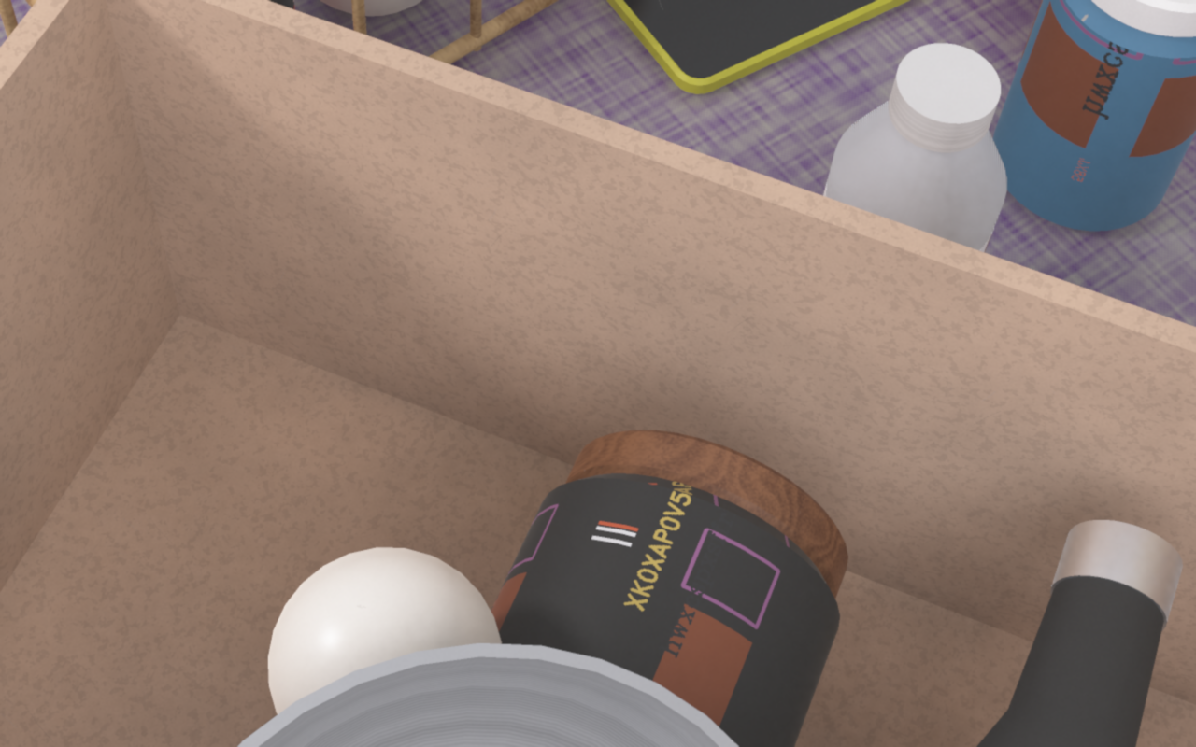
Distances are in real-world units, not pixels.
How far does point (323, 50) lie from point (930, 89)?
172mm

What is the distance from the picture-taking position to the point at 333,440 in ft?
2.046

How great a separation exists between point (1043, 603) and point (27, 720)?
307 mm

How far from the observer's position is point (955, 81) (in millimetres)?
544

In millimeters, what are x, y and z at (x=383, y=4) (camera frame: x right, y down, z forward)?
(-78, -135, 696)

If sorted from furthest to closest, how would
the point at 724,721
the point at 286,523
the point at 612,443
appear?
1. the point at 286,523
2. the point at 612,443
3. the point at 724,721

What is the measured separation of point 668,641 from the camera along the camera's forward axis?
18.67 inches

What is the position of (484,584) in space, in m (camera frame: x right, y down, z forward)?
(-0.036, 0.066, 0.599)

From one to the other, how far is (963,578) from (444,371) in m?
0.175

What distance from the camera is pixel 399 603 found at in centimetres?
44.2

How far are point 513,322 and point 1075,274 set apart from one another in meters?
0.227

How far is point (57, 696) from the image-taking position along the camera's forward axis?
572mm

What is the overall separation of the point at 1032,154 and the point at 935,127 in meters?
0.141

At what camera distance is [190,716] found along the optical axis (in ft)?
1.871

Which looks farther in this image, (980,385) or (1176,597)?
(1176,597)

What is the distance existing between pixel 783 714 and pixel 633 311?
0.400 ft

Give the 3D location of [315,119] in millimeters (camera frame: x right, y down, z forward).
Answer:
(-78, -70, 523)

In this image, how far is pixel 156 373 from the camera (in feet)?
2.078

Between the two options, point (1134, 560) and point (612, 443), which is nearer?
point (1134, 560)

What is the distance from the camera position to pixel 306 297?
0.603 metres

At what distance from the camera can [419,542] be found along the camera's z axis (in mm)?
605

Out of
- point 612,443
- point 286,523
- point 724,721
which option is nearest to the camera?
point 724,721
